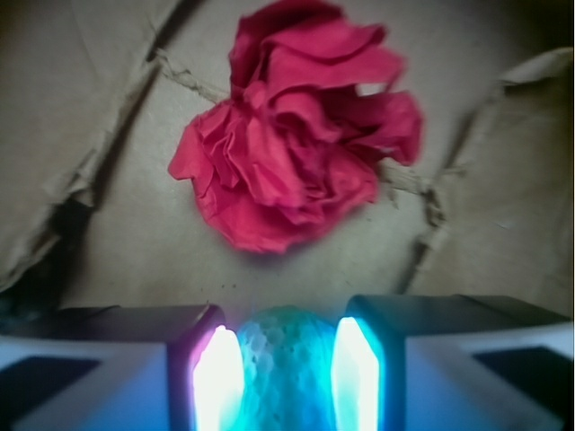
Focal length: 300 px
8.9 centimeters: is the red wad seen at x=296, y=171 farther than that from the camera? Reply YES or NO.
NO

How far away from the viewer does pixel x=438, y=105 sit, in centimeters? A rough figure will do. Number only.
10

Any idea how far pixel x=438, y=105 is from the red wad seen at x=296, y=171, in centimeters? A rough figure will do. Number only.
7

